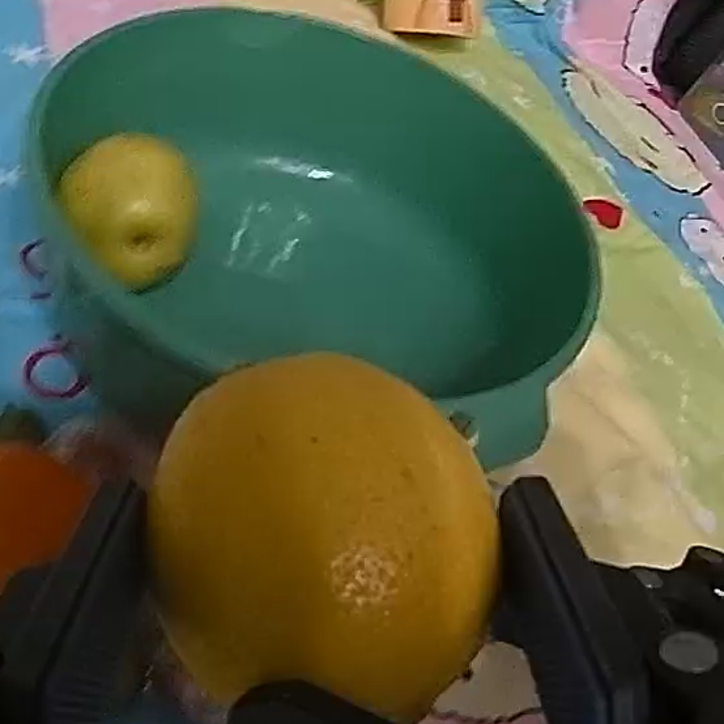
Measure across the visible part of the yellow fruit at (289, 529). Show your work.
Actual size: about 4.8 cm
Edge pixels: (149, 515), (497, 552)
Size in pixels = sqrt((497 - 149)^2 + (552 - 515)^2) = 350 px
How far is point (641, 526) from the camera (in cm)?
31.1
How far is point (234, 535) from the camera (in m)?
0.097
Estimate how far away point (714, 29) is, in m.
0.769
